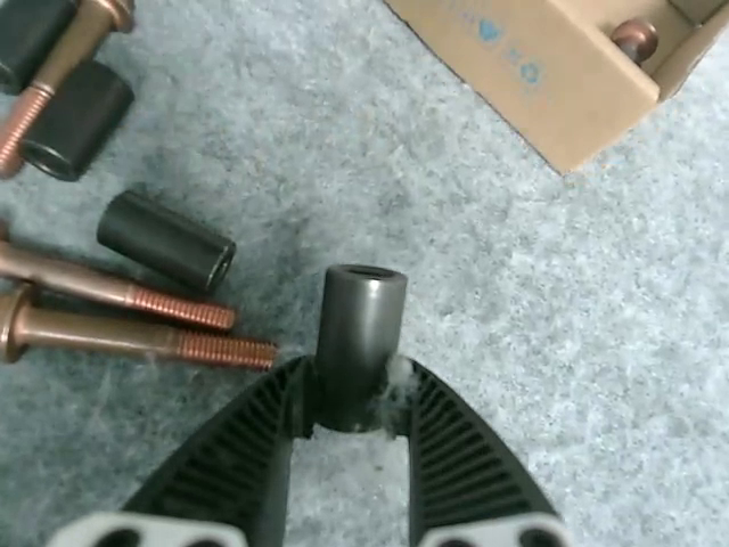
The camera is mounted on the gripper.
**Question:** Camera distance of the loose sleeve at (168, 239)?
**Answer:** 5.5 inches

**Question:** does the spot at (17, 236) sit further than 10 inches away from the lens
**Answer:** no

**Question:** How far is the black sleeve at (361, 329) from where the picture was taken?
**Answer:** 4.4 inches

